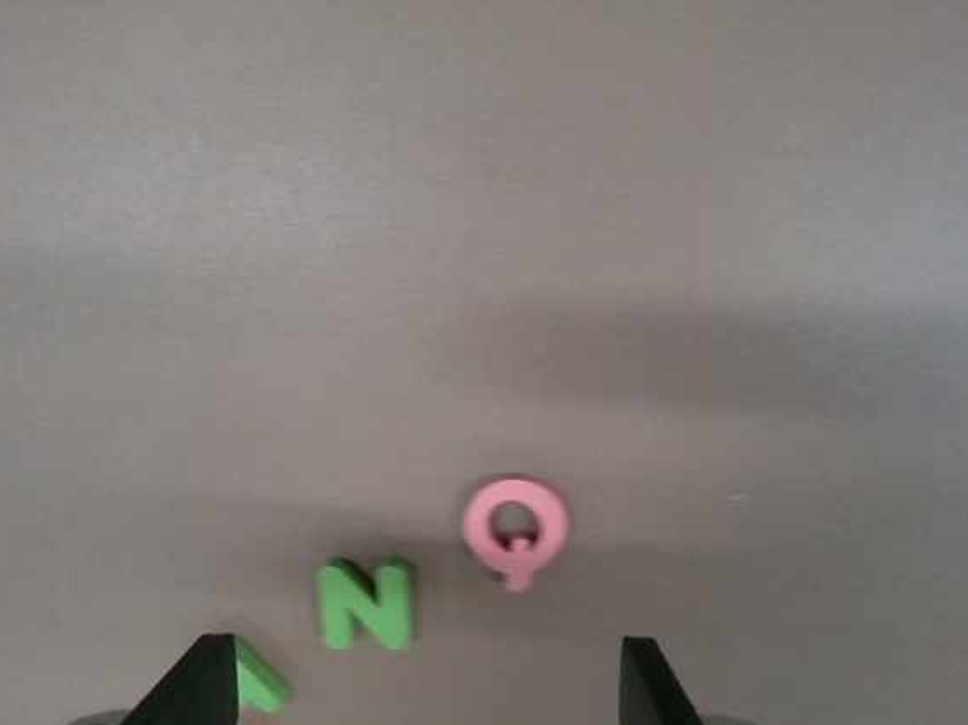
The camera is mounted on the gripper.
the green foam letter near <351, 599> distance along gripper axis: 7 centimetres
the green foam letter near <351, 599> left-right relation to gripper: left
